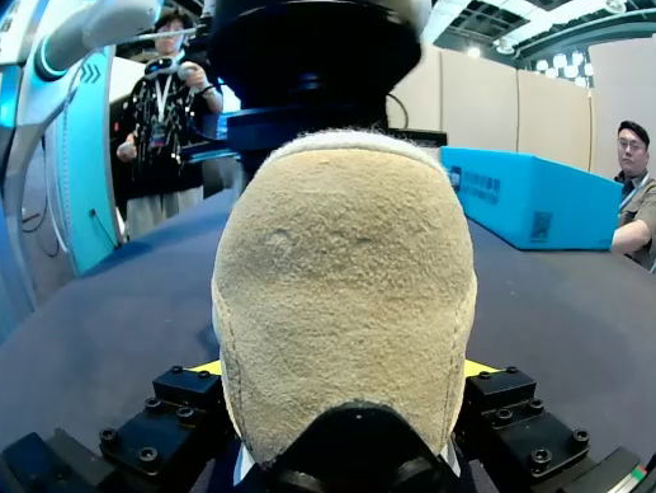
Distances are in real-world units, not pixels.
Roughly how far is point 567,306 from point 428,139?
9.12 inches

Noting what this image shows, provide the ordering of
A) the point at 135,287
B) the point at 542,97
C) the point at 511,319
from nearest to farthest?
the point at 511,319, the point at 135,287, the point at 542,97

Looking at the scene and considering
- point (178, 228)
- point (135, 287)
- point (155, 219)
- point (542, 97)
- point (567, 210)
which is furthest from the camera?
point (542, 97)

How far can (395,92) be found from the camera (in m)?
1.72

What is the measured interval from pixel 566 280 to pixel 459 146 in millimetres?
2133

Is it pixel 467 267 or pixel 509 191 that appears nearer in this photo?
pixel 467 267

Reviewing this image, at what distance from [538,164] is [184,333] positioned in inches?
17.76

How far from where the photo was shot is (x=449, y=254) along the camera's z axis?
0.201 ft

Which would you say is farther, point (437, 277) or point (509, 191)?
point (509, 191)

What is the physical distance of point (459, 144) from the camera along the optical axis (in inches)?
77.66

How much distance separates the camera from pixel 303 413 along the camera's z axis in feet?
0.18

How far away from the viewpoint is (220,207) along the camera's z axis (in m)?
0.61

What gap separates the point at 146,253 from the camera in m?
0.34

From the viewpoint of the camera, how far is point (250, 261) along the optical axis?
6.2cm

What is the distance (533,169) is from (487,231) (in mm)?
154

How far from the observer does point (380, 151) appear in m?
0.06

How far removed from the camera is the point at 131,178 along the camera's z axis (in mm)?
900

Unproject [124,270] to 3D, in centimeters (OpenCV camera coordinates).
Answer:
(-27.9, 2.9, 28.7)

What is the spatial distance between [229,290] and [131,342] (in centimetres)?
17.8

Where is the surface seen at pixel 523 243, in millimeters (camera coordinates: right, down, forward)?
(287, -8, 318)

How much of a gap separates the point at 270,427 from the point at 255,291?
0.04 m

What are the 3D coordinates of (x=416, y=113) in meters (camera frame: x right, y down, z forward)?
(0.678, -1.049, 1.831)

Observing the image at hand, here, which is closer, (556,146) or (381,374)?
(381,374)
